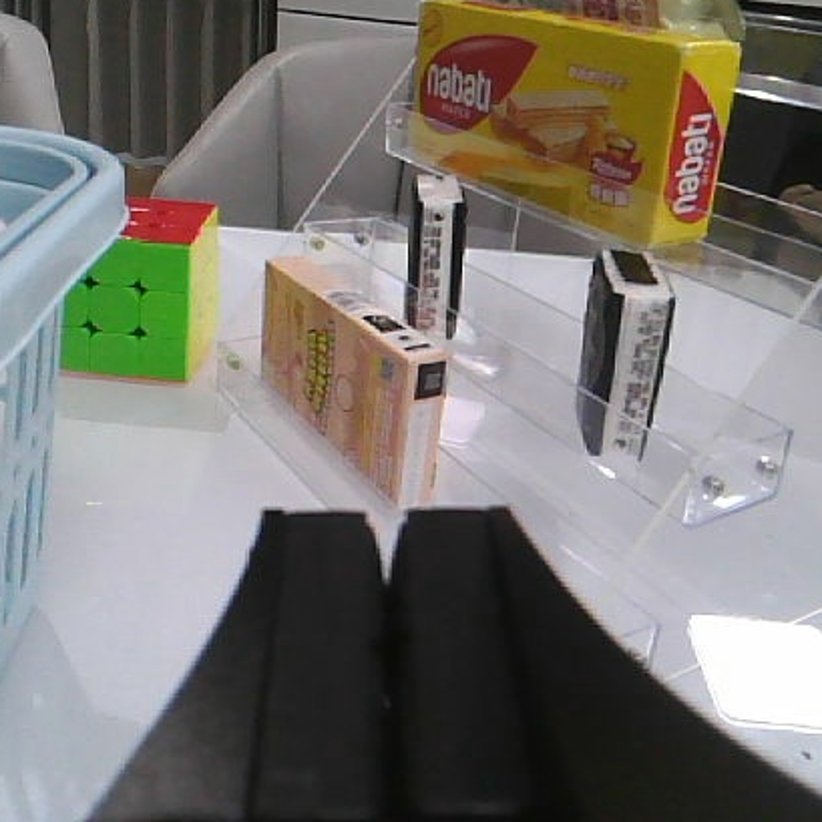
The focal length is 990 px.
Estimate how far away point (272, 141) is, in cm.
105.3
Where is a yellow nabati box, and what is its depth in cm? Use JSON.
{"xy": [565, 107], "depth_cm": 46.8}
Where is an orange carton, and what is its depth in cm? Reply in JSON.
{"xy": [346, 372], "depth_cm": 50.4}
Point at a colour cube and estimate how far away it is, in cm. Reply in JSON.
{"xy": [143, 286], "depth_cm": 58.0}
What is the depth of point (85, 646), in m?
0.39
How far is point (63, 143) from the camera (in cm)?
36.9
